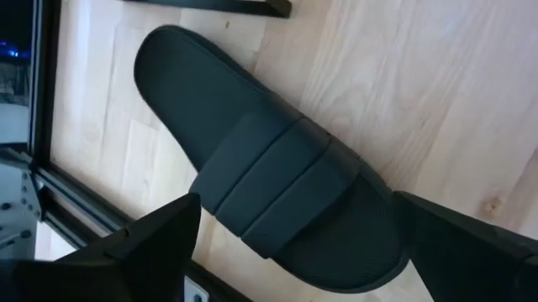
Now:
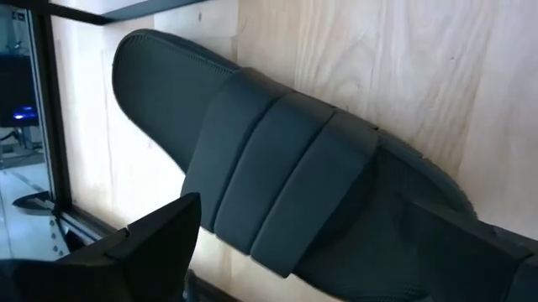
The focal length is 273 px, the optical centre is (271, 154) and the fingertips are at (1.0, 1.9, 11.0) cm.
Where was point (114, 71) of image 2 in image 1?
[138, 60]
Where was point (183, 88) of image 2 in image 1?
[205, 88]
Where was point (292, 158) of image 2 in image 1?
[293, 173]
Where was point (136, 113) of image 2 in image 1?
[156, 103]
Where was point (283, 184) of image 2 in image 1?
[282, 191]
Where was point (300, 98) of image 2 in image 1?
[307, 124]
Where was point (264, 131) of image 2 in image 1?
[275, 150]
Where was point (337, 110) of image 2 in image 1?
[332, 137]
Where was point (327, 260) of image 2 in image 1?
[301, 250]
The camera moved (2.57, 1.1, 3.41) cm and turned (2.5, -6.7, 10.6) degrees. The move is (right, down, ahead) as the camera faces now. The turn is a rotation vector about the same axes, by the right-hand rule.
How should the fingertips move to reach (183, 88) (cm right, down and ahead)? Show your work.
In image 1: (205, 88)
Lens distortion: small
Without the rotation = (205, 88) rotated by (-2.5, 6.7, -10.6) degrees = (229, 112)
Disparity in x = 229 - 183 = 46 px
Pixels from centre = 229 - 271 = -42 px
Depth = (focal length × move right - pixels from centre × move ahead) / disparity = (273 × 2.57 - (-42) × 3.41) / 46 = (701.61 - (-143.22)) / 46 = 844.83 / 46 = 18.4 cm
Right of the camera = (x - centre x) × depth / focal length = (183 - 271) × 18.4 / 273 = -5.9 cm
Down from the camera = (y - centre y) × depth / focal length = (88 - 154) × 18.4 / 273 = -4.4 cm
Offset = (right, down, depth) - fingertips = (-5.9, -4.4, 18.4) - (1.0, 1.9, 11.0) = (-6.9, -6.3, 7.4) cm
Between the fingers? no
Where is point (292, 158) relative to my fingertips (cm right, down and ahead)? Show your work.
In image 1: (293, 173)
Lens distortion: small
Without the rotation = (293, 173) rotated by (-2.5, 6.7, -10.6) degrees = (330, 178)
Disparity in x = 330 - 292 = 38 px
Pixels from centre = 330 - 271 = 59 px
Depth = (focal length × move right - pixels from centre × move ahead) / disparity = (273 × 2.57 - 59 × 3.41) / 38 = (701.61 - 201.19) / 38 = 500.42 / 38 = 13.2 cm
Right of the camera = (x - centre x) × depth / focal length = (292 - 271) × 13.2 / 273 = 1.0 cm
Down from the camera = (y - centre y) × depth / focal length = (158 - 154) × 13.2 / 273 = 0.2 cm
Offset = (right, down, depth) - fingertips = (1.0, 0.2, 13.2) - (1.0, 1.9, 11.0) = (0.0, -1.7, 2.2) cm
Between the fingers? no
